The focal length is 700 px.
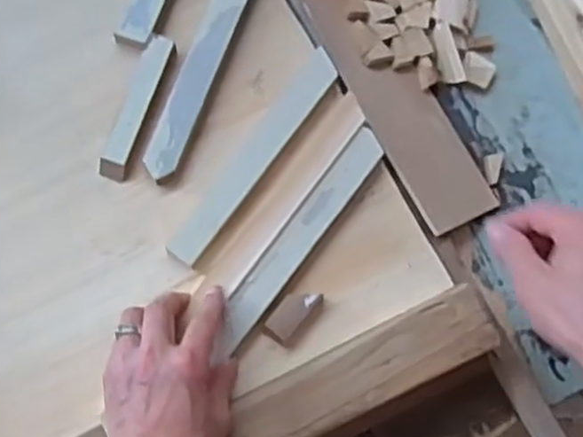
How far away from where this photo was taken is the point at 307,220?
0.597 metres

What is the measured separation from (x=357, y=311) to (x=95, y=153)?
0.859ft

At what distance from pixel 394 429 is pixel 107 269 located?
336mm

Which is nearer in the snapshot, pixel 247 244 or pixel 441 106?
pixel 247 244

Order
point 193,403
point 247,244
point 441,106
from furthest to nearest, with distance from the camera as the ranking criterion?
point 441,106 → point 247,244 → point 193,403

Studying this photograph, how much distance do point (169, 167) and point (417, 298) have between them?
0.772ft

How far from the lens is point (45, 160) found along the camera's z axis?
60.0cm

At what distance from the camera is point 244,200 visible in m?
0.607

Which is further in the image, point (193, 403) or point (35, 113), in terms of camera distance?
point (35, 113)

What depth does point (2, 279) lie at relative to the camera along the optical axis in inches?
22.75

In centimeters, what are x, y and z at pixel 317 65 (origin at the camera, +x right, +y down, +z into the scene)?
(1.9, -13.0, 63.4)

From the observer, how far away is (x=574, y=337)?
0.459m

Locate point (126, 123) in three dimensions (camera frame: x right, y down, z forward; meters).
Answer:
(-0.145, -0.081, 0.607)

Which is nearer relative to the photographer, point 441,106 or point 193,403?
point 193,403

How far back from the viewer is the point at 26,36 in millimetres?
632

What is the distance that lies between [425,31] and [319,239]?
229 millimetres

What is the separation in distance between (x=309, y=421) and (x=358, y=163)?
218 millimetres

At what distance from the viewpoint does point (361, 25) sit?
66.9 cm

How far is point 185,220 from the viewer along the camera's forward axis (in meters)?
0.597

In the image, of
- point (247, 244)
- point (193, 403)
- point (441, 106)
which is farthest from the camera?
point (441, 106)

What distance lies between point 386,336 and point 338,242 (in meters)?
0.090

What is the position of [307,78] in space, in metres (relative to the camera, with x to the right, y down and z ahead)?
(0.010, -0.118, 0.631)

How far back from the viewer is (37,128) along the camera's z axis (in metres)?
0.606
